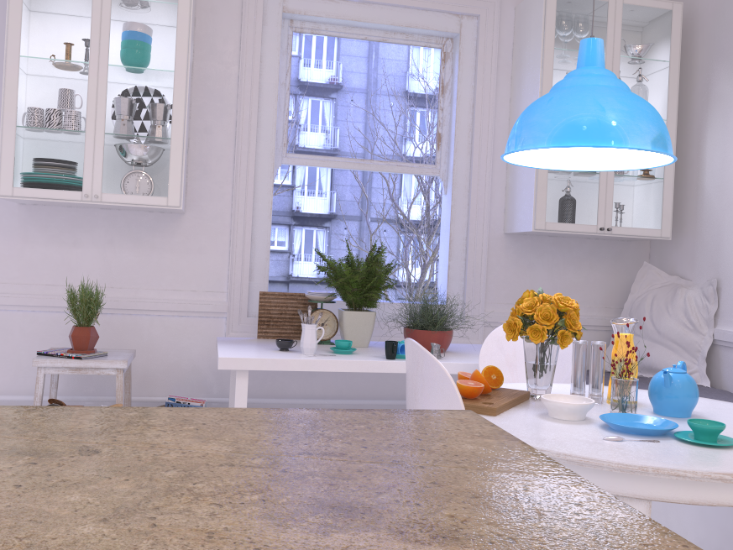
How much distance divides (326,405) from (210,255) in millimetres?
1037

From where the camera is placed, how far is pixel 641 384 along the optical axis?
12.4ft

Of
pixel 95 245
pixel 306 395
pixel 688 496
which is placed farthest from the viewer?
pixel 306 395

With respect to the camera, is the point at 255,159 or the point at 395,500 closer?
the point at 395,500

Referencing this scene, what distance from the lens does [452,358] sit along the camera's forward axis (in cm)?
335

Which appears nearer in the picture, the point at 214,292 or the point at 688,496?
the point at 688,496

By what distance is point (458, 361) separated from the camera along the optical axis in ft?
10.6

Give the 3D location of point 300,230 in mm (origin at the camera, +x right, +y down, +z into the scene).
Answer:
(-661, -444, 7410)

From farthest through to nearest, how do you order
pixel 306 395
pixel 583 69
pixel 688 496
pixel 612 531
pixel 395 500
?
pixel 306 395
pixel 583 69
pixel 688 496
pixel 395 500
pixel 612 531

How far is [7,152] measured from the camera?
11.1 ft

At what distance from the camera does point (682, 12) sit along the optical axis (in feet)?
13.4

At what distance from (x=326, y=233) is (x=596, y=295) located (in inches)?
140

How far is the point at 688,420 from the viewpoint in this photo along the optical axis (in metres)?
1.89

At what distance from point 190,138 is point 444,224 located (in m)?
1.52

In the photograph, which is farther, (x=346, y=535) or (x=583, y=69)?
(x=583, y=69)

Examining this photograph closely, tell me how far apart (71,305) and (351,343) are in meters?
1.29

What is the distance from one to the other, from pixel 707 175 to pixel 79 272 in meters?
3.36

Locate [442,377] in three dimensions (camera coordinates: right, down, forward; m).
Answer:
(0.18, 0.24, 1.75)

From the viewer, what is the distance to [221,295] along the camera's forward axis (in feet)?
13.1

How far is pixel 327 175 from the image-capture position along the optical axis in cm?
745

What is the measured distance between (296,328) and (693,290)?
2.15 m

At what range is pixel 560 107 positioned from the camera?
2313 millimetres

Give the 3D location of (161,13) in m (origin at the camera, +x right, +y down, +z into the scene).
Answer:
(-0.97, -1.24, 3.50)
